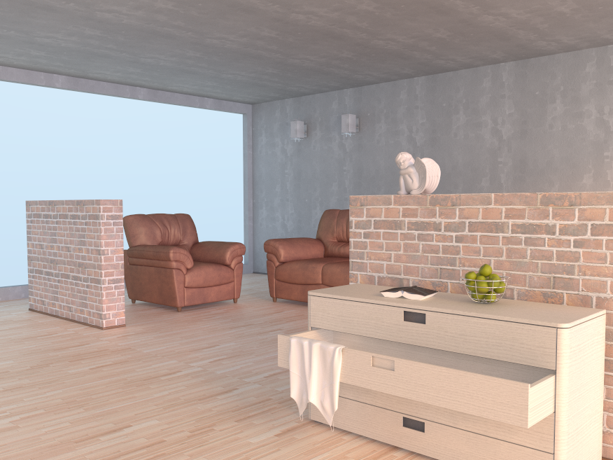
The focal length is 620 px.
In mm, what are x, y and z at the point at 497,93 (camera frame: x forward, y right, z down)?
(6526, 2000, -1425)

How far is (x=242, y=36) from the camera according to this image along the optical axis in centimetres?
542

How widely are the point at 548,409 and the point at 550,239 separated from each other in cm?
76

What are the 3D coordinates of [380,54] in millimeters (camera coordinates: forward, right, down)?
(6087, 719, -1709)

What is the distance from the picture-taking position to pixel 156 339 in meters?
4.64

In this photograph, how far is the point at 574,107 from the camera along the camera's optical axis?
19.7ft

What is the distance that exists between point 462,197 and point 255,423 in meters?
1.40

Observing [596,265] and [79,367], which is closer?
[596,265]

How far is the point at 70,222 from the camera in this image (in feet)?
17.5

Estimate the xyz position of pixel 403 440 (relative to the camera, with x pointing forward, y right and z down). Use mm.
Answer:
(2502, 394, 856)

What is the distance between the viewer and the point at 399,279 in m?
3.04

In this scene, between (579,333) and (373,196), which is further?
(373,196)

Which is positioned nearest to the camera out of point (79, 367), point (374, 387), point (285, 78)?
point (374, 387)

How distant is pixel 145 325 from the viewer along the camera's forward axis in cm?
519

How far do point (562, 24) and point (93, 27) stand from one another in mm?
3845

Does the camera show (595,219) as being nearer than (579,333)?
No

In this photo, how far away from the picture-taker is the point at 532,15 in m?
4.85

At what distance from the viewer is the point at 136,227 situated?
6.28m

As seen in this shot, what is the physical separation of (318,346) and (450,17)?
3.38 metres

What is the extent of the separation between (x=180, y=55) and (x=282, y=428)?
14.4 feet

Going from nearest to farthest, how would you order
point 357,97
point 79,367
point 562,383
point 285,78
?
point 562,383
point 79,367
point 285,78
point 357,97

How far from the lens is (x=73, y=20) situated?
195 inches

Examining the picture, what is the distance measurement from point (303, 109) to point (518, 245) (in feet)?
20.0
